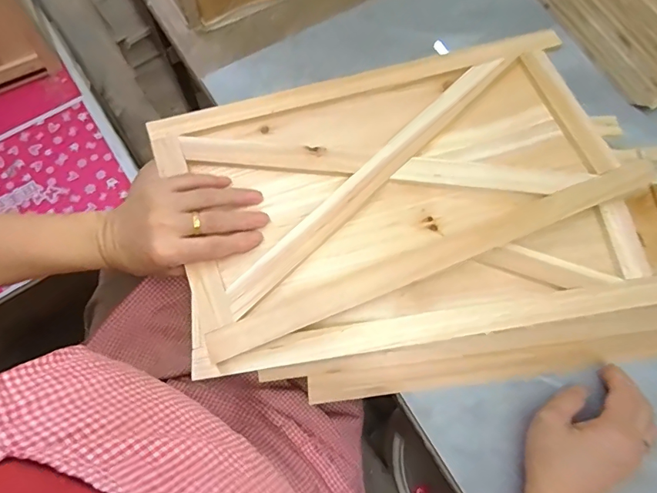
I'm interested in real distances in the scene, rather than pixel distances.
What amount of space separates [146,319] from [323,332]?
0.213 m

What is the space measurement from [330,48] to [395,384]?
1.364 ft

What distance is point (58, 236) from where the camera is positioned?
0.387 meters

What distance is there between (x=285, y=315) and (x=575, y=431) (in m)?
0.268

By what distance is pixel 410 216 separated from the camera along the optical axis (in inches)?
17.24

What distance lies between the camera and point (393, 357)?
0.426m

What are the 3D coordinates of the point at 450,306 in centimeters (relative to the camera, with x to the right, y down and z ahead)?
(11.3, 5.6, 42.2)

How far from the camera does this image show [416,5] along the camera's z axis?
58.8 centimetres

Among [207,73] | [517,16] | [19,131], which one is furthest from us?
[19,131]

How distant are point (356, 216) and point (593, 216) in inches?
9.47

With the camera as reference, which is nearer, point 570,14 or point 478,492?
point 478,492

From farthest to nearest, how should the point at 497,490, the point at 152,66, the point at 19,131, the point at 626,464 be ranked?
1. the point at 152,66
2. the point at 19,131
3. the point at 497,490
4. the point at 626,464

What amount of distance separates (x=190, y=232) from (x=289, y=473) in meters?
0.247

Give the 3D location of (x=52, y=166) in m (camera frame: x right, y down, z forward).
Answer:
(-0.488, -0.141, 0.785)

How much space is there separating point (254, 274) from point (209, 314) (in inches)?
2.08

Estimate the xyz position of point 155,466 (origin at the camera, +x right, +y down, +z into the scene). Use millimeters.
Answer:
(-82, 105, 210)

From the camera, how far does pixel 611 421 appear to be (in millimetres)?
387

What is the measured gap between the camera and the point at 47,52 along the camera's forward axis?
79.1cm

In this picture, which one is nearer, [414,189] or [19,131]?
[414,189]

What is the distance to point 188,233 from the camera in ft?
1.291

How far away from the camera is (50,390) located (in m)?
0.219

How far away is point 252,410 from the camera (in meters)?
0.485
